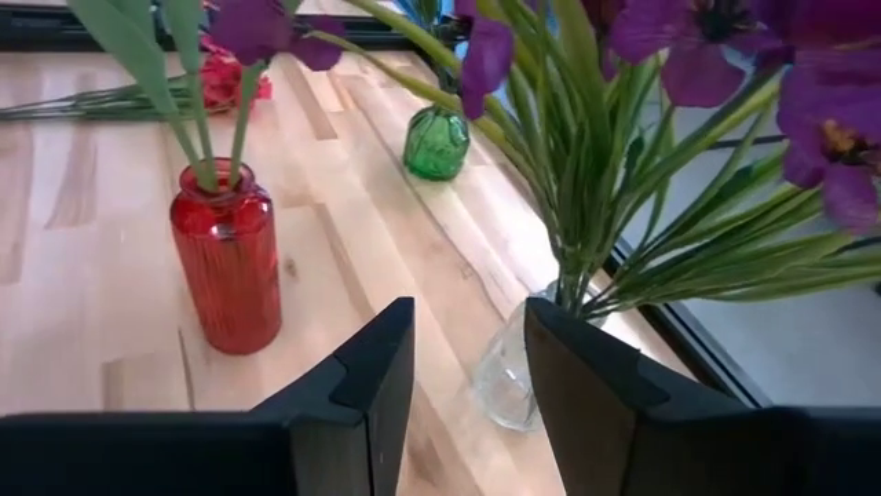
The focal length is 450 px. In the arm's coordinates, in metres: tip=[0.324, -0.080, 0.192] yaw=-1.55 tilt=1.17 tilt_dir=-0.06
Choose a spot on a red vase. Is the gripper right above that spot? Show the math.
Red vase: at (225, 219)
Going straight down, the gripper lands: below the picture
Error right in the picture ≈ -0.107 m
Error up in the picture ≈ 0.109 m
Picture right, in the arm's axes = (cos(yaw), sin(yaw)) = (cos(-1.55), sin(-1.55)) = (0.021, -1.000)
Picture up, in the arm's axes = (-sin(yaw), cos(yaw)) = (1.000, 0.021)
Move = error right × picture right + error up × picture up = -0.107 × (0.021, -1.000) + 0.109 × (1.000, 0.021) = (0.107, 0.109) m
New position = tip + move = (0.324, -0.080) + (0.107, 0.109) = (0.431, 0.029) m
Length of the move = √(0.107² + 0.109²) = 0.153 m
Lined up (within 0.02 m)? 0.153 ≥ 0.02, so no
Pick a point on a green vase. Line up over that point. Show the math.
Green vase: at (435, 146)
Going straight down, the gripper lands: below the picture
Error right in the picture ≈ 0.016 m
Error up in the picture ≈ 0.326 m
Picture right, in the arm's axes = (cos(yaw), sin(yaw)) = (cos(-1.55), sin(-1.55)) = (0.021, -1.000)
Picture up, in the arm's axes = (-sin(yaw), cos(yaw)) = (1.000, 0.021)
Move = error right × picture right + error up × picture up = 0.016 × (0.021, -1.000) + 0.326 × (1.000, 0.021) = (0.326, -0.009) m
New position = tip + move = (0.324, -0.080) + (0.326, -0.009) = (0.650, -0.089) m
Length of the move = √(0.326² + (-0.009)²) = 0.326 m
Lined up already (within 0.02 m)? 0.326 ≥ 0.02, so no
